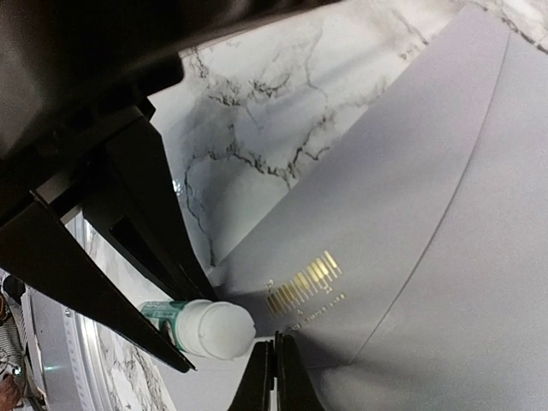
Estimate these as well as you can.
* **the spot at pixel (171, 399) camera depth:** 13.5 cm.
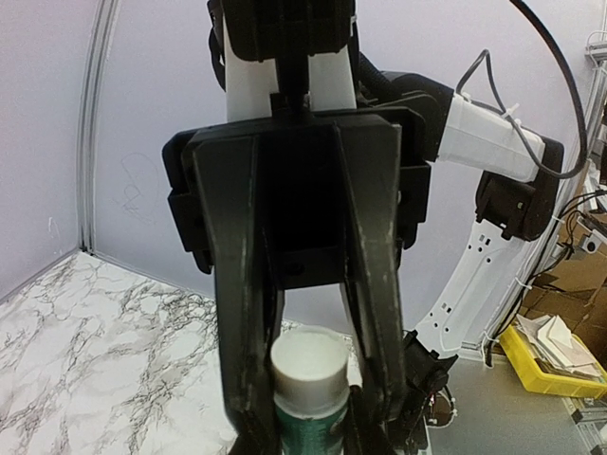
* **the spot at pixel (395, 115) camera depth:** 11.7 cm.
